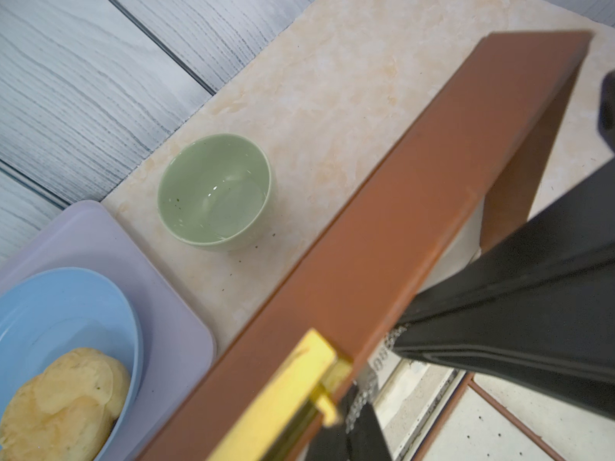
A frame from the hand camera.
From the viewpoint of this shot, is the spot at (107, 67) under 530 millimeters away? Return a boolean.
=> True
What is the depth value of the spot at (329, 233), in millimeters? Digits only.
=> 77
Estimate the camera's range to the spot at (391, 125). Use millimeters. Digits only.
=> 317
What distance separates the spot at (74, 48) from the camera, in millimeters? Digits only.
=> 288
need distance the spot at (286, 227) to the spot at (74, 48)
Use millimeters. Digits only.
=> 260
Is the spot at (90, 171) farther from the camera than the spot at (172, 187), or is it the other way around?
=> spot at (90, 171)
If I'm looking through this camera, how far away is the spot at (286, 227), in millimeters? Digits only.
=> 292
